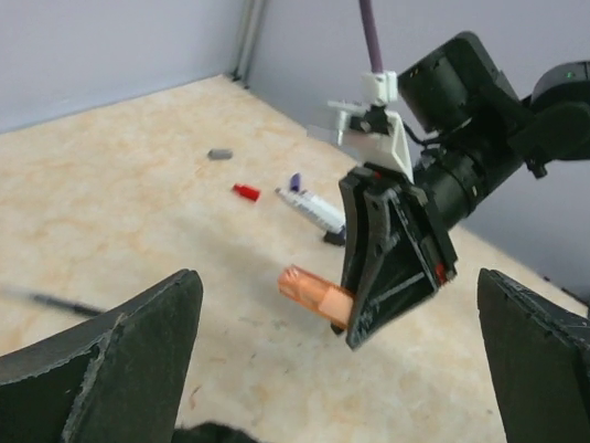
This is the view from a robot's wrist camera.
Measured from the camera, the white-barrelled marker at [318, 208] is 64cm away.
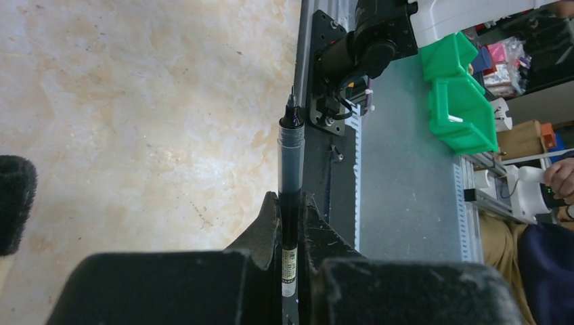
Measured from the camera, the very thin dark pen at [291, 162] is 11cm away.
